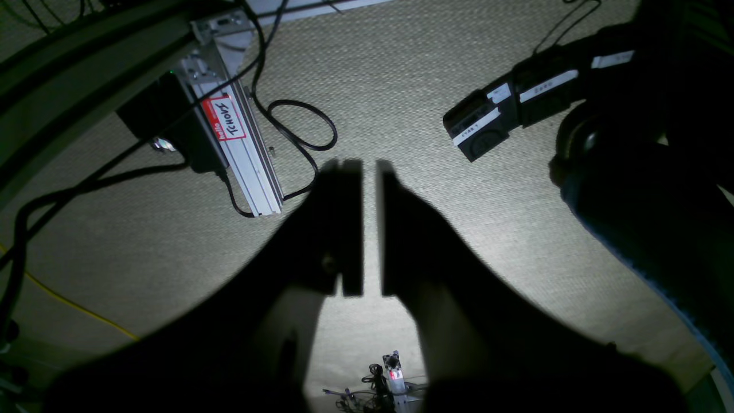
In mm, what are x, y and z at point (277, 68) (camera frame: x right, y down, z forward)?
(-155, -238, 538)

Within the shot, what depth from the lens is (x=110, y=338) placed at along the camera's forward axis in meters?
1.005

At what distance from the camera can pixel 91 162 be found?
64.0cm

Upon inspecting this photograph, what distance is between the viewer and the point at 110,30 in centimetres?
25.3

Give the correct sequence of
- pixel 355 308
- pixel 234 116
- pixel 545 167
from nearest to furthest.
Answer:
pixel 234 116 → pixel 545 167 → pixel 355 308

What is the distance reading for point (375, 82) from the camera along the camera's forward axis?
56.8cm

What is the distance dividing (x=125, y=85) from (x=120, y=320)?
0.966 m

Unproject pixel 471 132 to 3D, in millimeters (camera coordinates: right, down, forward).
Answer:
(200, -145, 609)

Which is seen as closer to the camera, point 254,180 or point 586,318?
point 254,180

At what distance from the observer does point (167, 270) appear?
827mm

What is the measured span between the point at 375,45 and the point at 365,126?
0.479 ft

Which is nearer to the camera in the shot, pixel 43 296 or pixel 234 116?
pixel 234 116

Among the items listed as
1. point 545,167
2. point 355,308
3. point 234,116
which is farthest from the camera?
point 355,308

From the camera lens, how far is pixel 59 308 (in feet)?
2.933

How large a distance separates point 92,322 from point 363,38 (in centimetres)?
112.7

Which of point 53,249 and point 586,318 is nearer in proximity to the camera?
point 53,249

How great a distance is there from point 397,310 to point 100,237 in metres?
0.837

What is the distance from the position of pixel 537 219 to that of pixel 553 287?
33.5 centimetres

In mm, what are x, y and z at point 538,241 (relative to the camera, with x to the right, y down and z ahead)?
(474, 94, 872)

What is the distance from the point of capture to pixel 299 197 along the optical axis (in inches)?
27.75

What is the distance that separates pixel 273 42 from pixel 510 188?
591 mm

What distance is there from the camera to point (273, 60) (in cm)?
52.8

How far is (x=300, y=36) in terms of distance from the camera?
51.0 centimetres
